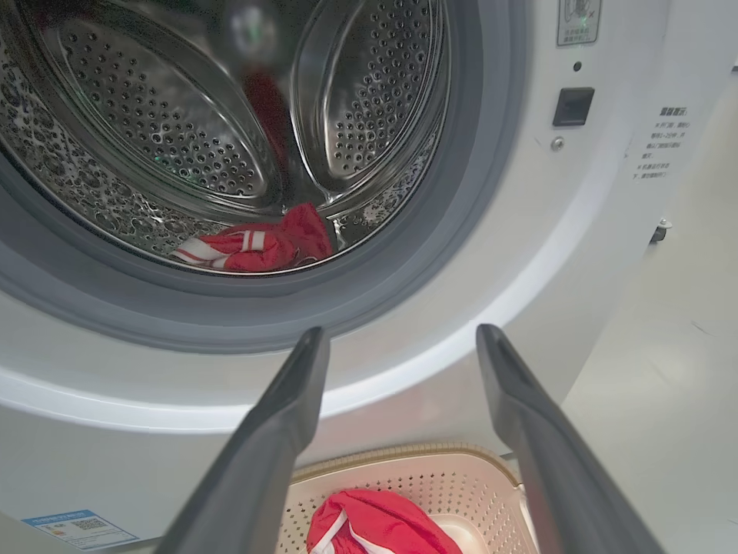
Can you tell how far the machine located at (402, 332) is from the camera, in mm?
310 mm
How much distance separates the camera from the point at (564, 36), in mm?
186 mm
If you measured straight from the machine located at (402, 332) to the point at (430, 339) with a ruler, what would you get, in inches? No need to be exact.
1 in
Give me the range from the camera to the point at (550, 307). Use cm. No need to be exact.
30 cm
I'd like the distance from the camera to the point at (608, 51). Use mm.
191 mm
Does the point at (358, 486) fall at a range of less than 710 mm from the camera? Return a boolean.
true
